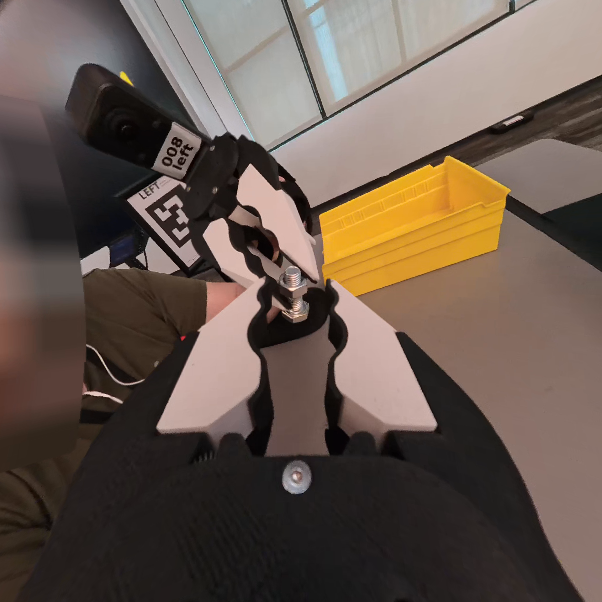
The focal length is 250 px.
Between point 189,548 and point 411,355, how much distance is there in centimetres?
7.3

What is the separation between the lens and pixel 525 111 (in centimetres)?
228.0

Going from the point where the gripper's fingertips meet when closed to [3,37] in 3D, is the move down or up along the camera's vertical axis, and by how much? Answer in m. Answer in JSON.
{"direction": "up", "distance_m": 1.054}

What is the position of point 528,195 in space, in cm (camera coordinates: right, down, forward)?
(42.1, -19.5, 46.7)

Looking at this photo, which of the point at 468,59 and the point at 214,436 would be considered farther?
the point at 468,59

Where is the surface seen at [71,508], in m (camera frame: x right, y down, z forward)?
(-0.045, 0.040, 0.049)

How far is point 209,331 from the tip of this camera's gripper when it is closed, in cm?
7.2

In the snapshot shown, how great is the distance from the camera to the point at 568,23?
6.321 feet

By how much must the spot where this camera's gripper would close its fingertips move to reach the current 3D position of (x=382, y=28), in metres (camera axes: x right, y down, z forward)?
(0.661, -2.179, 1.878)

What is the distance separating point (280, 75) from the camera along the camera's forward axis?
223.0 centimetres

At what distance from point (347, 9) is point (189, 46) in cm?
129.7

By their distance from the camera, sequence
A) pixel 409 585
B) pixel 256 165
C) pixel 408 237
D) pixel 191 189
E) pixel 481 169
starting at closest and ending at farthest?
pixel 409 585
pixel 256 165
pixel 191 189
pixel 408 237
pixel 481 169

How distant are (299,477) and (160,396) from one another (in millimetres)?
44

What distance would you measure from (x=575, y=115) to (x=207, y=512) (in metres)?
3.18

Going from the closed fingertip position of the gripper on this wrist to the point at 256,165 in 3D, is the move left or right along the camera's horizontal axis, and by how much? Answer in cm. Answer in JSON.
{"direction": "left", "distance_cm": 3.0}

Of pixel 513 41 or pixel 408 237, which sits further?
pixel 513 41

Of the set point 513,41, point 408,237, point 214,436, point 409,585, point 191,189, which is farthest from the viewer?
point 513,41

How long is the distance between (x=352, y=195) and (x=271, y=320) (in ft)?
8.59

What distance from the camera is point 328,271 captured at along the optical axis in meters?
0.44

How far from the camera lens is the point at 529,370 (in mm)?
277

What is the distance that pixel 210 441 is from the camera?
0.209 ft

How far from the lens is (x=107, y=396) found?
13.86 inches

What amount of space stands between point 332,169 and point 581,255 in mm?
2637

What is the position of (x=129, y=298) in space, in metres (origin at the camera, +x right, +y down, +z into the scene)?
(-0.289, -0.003, 0.425)

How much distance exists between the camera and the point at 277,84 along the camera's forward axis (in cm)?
226.7

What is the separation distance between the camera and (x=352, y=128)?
7.890 feet

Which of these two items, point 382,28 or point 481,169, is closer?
point 481,169
